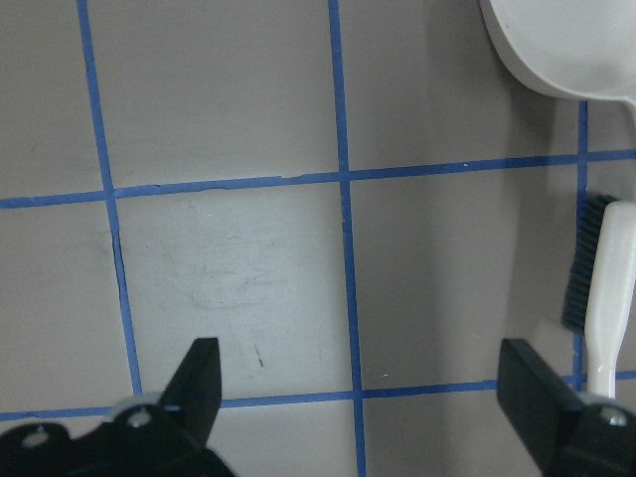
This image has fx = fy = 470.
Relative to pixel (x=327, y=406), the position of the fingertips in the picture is higher.
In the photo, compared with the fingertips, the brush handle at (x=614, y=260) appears higher.
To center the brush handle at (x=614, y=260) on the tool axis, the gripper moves 24.5 cm to the right and 3.8 cm down.
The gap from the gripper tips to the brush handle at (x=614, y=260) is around 36.5 cm.
